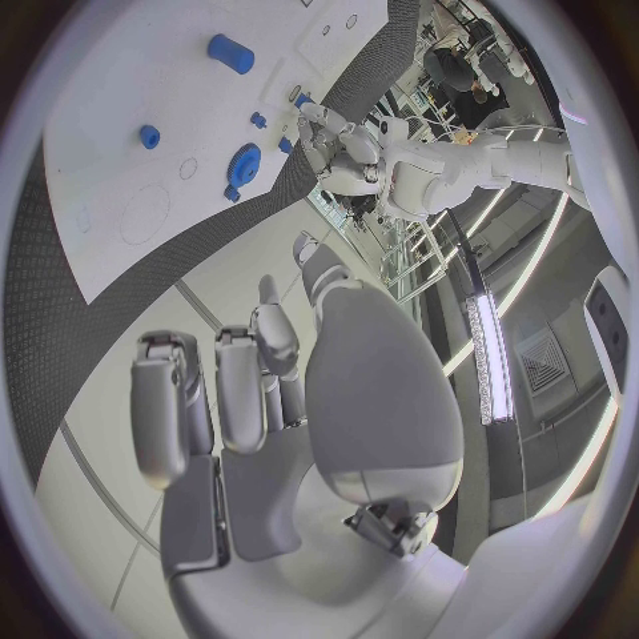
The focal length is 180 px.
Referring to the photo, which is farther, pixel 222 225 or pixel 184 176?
pixel 222 225

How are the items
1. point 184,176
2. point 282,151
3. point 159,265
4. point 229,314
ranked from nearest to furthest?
point 184,176
point 159,265
point 282,151
point 229,314

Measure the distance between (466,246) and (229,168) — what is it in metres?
0.81

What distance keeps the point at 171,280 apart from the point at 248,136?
23.8 cm

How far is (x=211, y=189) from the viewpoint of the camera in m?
0.21

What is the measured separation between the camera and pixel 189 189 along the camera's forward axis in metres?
0.17

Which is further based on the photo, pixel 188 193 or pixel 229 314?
pixel 229 314

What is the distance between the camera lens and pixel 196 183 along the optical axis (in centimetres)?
17.4

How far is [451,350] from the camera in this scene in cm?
194.0

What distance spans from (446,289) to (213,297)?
3.09 metres

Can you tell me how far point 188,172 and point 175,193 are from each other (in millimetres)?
25

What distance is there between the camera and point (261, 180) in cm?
32.0

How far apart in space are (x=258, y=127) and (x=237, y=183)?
0.08 m

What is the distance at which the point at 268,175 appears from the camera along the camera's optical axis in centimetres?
32.6

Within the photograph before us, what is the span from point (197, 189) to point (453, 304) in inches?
117.49

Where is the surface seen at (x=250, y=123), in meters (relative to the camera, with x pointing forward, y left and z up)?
(0.175, 0.082, 0.208)

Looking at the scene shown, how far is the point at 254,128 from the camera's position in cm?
18.8

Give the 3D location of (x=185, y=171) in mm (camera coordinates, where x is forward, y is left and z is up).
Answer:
(145, 144, 134)

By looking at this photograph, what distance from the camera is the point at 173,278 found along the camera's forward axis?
274 millimetres

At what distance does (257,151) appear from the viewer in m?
0.22

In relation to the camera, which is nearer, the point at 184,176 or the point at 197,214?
the point at 184,176

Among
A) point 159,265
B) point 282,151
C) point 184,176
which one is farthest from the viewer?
point 282,151

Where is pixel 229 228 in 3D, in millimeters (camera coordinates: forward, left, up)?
(360, 189, 164)
